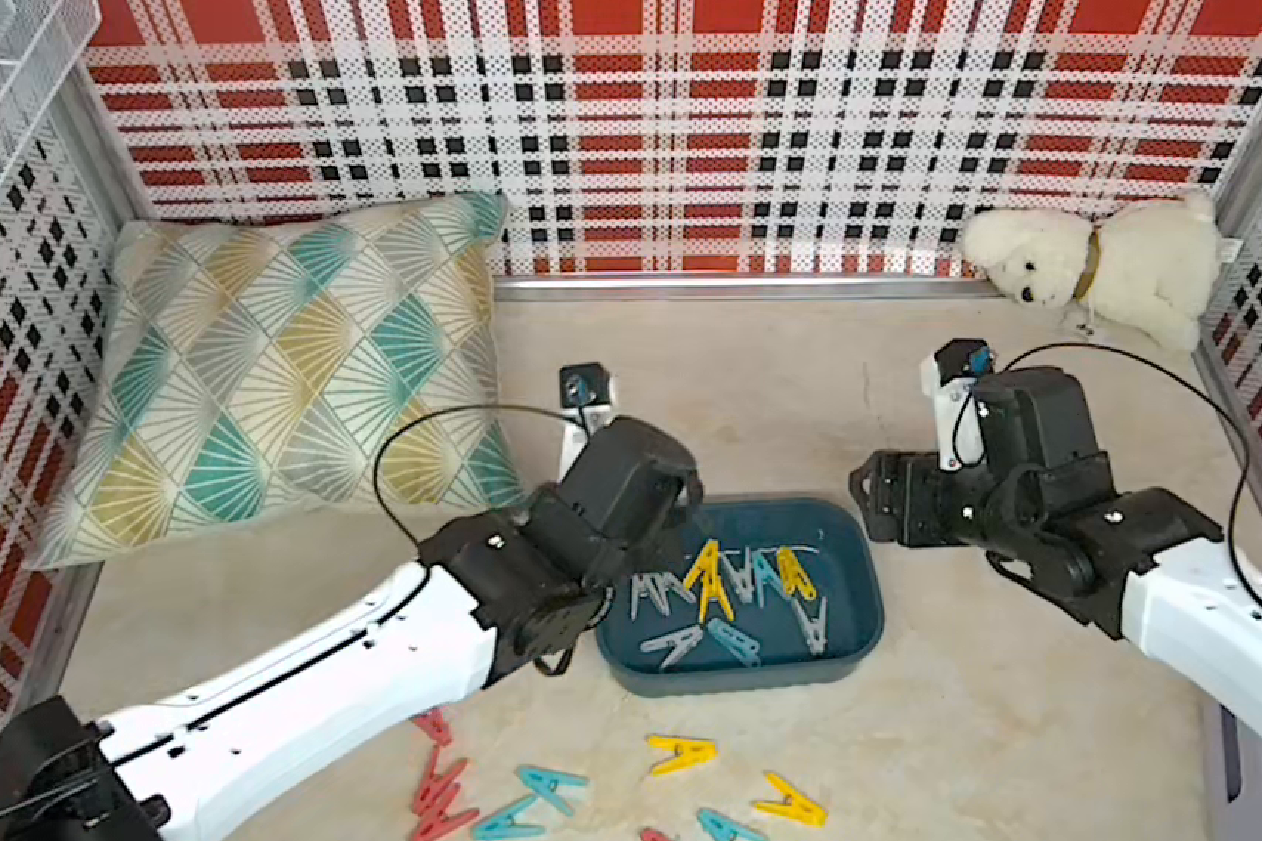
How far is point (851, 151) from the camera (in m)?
1.17
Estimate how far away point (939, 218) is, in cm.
124.5
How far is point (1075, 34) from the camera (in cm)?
104.8
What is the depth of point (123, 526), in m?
0.92
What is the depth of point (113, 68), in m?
1.06
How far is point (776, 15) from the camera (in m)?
1.03
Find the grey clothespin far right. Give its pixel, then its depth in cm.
(817, 628), 95.3 cm
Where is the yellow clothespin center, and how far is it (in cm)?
(684, 753), 88.7 cm
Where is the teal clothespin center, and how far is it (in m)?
(732, 832), 0.849 m
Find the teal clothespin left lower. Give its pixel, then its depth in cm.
(494, 826), 84.8 cm
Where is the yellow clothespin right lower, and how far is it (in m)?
(789, 800), 0.868 m
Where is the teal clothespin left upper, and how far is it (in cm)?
(550, 784), 87.6 cm
